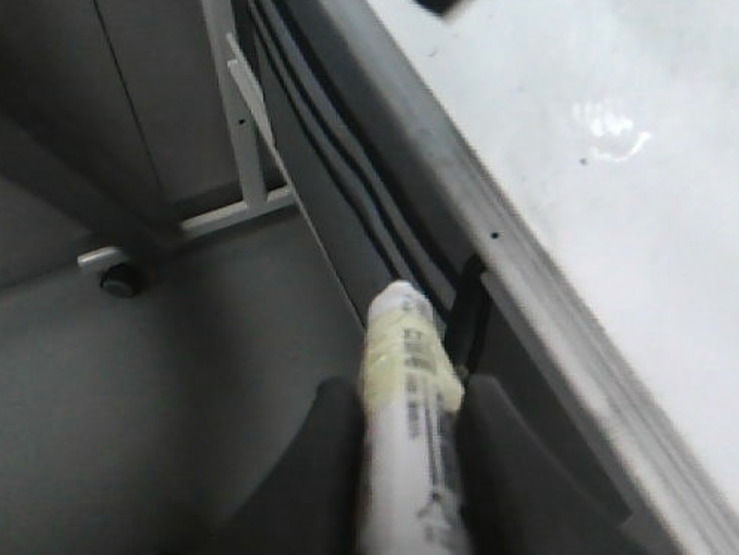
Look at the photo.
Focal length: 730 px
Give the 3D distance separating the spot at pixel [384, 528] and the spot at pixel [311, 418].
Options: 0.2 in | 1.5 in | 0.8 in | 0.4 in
0.8 in
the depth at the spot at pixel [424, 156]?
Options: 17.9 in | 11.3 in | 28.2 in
11.3 in
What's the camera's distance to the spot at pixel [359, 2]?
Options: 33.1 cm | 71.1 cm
33.1 cm
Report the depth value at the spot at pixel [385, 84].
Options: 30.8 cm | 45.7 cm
30.8 cm
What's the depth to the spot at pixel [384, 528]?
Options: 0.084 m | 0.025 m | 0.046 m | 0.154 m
0.084 m
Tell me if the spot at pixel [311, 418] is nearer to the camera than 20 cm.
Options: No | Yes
Yes
